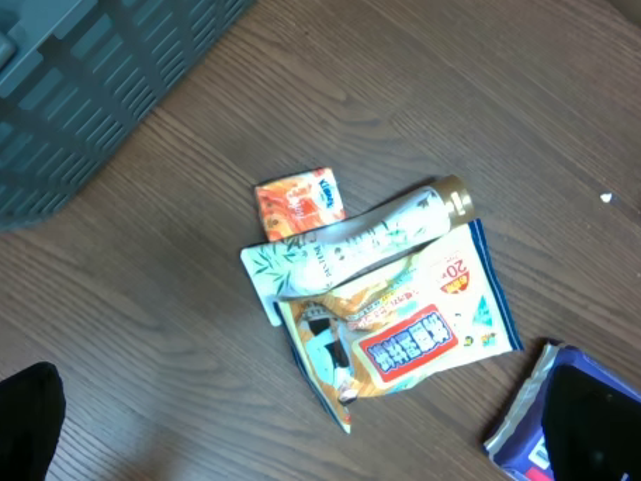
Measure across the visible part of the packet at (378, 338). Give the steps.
Actual span ≈ 20.1 cm
Opposite edges: (302, 371), (499, 288)
Span in the image = √((499 − 302)² + (371 − 288)²) = 214 px
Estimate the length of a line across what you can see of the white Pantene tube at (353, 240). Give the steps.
Actual span ≈ 21.2 cm
Opposite edges: (256, 289), (463, 186)
Span in the image = √((463 − 256)² + (289 − 186)²) = 231 px
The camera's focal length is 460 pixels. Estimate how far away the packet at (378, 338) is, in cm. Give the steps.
Distance from the camera = focal length × actual span / span in the image = 460 × 20.1 / 214 = 43.2 cm
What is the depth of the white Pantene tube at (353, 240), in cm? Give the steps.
Distance from the camera = focal length × actual span / span in the image = 460 × 21.2 / 231 = 42.2 cm
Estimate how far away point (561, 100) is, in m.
0.47
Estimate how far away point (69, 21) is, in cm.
20.2
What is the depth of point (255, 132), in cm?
44.3
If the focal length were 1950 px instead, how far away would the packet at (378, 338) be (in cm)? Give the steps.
Distance from the camera = focal length × actual span / span in the image = 1950 × 20.1 / 214 = 183.2 cm
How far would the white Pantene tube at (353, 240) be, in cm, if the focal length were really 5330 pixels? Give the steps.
Distance from the camera = focal length × actual span / span in the image = 5330 × 21.2 / 231 = 489.2 cm
